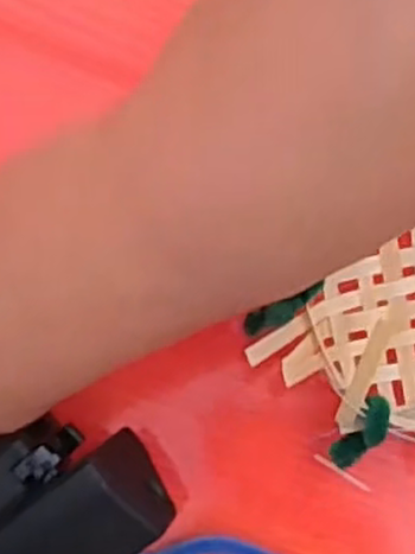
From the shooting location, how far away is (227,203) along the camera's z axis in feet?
0.632

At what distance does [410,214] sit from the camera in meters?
0.205

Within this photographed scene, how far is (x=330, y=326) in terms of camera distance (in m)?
0.266

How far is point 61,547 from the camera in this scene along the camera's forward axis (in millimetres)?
237

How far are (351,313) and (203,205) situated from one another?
0.088 metres

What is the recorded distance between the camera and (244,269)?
0.642 feet

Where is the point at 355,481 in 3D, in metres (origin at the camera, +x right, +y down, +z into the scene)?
(0.046, 0.064, 0.275)

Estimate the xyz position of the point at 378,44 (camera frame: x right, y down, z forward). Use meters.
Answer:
(0.033, -0.044, 0.179)

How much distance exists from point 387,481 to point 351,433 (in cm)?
2.6

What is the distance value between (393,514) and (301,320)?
0.237 feet

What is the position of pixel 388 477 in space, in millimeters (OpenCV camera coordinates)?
(57, 63, 276)

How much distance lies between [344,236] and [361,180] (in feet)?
0.045

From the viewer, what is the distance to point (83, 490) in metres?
0.225

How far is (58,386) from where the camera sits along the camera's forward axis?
0.211 m

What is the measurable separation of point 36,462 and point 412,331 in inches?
4.55

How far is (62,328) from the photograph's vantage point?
0.658ft

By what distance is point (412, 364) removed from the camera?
0.877ft
